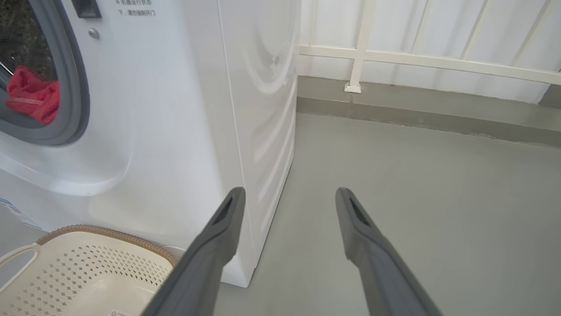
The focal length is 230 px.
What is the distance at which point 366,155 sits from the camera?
82.3 centimetres

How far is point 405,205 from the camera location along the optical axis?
63.6cm

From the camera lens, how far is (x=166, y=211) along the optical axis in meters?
0.31

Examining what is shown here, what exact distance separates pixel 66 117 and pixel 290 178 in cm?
54.8

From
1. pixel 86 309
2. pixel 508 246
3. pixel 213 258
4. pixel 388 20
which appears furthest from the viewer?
pixel 388 20

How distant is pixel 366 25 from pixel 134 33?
1010 millimetres

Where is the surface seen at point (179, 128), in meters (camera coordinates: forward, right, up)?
(0.213, -0.093, 0.027)

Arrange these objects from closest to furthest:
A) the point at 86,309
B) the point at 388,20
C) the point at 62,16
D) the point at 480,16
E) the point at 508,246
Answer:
the point at 62,16, the point at 86,309, the point at 508,246, the point at 480,16, the point at 388,20

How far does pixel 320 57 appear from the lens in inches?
45.01

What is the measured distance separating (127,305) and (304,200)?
0.47 metres

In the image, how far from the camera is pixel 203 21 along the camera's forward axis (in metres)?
0.17

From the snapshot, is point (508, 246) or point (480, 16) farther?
point (480, 16)

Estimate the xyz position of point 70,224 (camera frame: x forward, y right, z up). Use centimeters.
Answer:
(44.2, -42.6, -13.4)

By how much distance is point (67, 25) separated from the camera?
201 mm

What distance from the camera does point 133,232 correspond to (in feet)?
1.26

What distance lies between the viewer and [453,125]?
93.2 centimetres

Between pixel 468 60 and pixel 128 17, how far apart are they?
4.059 ft

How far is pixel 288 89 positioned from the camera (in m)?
0.54

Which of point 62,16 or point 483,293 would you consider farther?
point 483,293

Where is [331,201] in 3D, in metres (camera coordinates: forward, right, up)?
(0.650, 0.145, -0.125)

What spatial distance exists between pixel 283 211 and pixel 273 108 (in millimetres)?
309

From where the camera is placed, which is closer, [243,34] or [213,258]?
[213,258]

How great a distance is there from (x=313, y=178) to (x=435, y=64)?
2.485 ft
